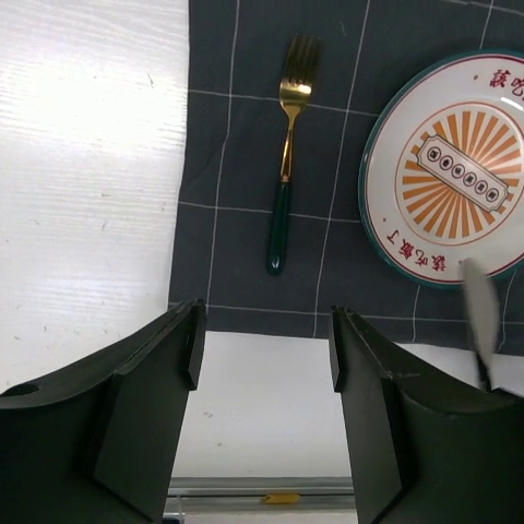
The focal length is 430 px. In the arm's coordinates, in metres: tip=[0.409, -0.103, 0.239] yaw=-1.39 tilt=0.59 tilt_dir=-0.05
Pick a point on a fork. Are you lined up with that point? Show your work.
Fork: pixel (305, 49)
Where the gripper would land: (235, 204)
Gap right in the picture ≈ 0.053 m
Gap up in the picture ≈ 0.116 m
Picture right, in the arm's axes = (cos(yaw), sin(yaw)) = (cos(-1.39), sin(-1.39)) = (0.180, -0.984)
Picture up, in the arm's axes = (-sin(yaw), cos(yaw)) = (0.984, 0.180)
Move = gap right · picture right + gap up · picture up = 0.053 · (0.180, -0.984) + 0.116 · (0.984, 0.180) = (0.124, -0.031) m
Goal = tip + move = (0.409, -0.103) + (0.124, -0.031) = (0.533, -0.134) m
Distance to move = √(0.124² + (-0.031)²) = 0.128 m
Lined up (within 0.02 m)? 0.128 ≥ 0.02, so no
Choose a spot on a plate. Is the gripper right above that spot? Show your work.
Plate: pixel (472, 161)
Where the gripper would land: (235, 204)
Gap right in the picture ≈ 0.204 m
Gap up in the picture ≈ 0.036 m
Picture right, in the arm's axes = (cos(yaw), sin(yaw)) = (cos(-1.39), sin(-1.39)) = (0.180, -0.984)
Picture up, in the arm's axes = (-sin(yaw), cos(yaw)) = (0.984, 0.180)
Move = gap right · picture right + gap up · picture up = 0.204 · (0.180, -0.984) + 0.036 · (0.984, 0.180) = (0.072, -0.194) m
Goal = tip + move = (0.409, -0.103) + (0.072, -0.194) = (0.481, -0.297) m
Distance to move = √(0.072² + (-0.194)²) = 0.207 m
Lined up (within 0.02 m)? 0.207 ≥ 0.02, so no
